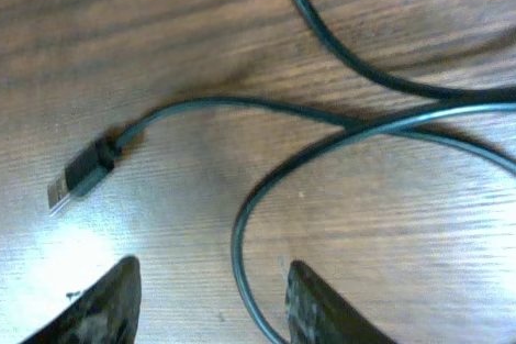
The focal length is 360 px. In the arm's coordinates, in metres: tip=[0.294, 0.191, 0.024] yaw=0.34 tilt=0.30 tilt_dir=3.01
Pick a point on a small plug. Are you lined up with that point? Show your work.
Small plug: at (91, 166)
Where the gripper would land: (239, 221)
Offset right in the picture: about -0.050 m
Offset up in the picture: about 0.019 m
Picture right, in the arm's axes = (cos(yaw), sin(yaw)) = (cos(0.34), sin(0.34)) = (0.943, 0.333)
Picture up, in the arm's axes = (-sin(yaw), cos(yaw)) = (-0.333, 0.943)
Move = offset right * picture right + offset up * picture up = -0.050 * (0.943, 0.333) + 0.019 * (-0.333, 0.943) = (-0.053, 0.001) m
New position = tip + move = (0.294, 0.191) + (-0.053, 0.001) = (0.241, 0.192) m
Length of the move = sqrt((-0.053)^2 + 0.001^2) = 0.053 m
Lined up (within 0.02 m)? 0.053 >= 0.02, so no
